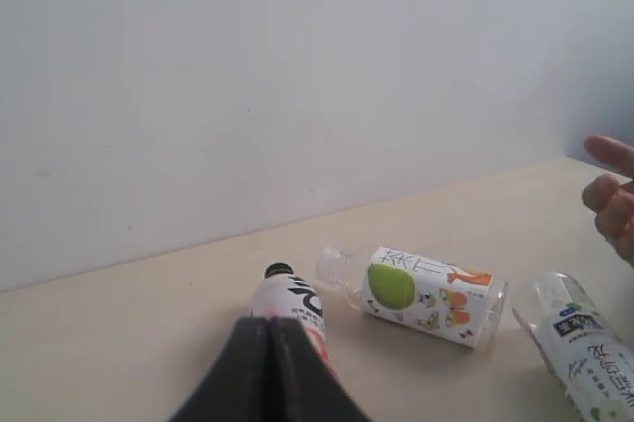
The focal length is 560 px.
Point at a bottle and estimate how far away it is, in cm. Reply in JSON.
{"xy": [453, 303], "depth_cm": 51.0}
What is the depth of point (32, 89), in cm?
53.0
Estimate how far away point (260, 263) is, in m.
0.66
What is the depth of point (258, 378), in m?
0.09
